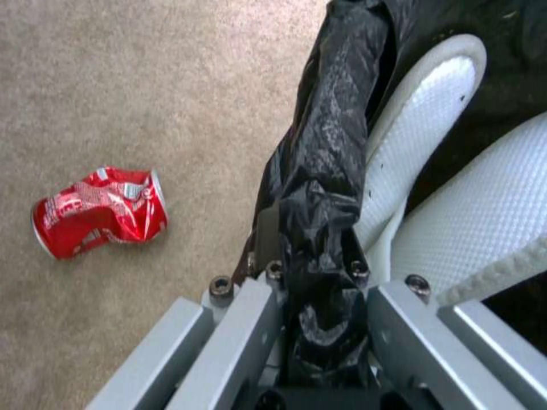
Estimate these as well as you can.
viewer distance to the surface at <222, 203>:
382 mm
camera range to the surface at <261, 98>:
441 mm
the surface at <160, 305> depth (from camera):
333 mm
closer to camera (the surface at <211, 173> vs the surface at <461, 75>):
the surface at <461, 75>
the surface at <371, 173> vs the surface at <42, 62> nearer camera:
the surface at <371, 173>
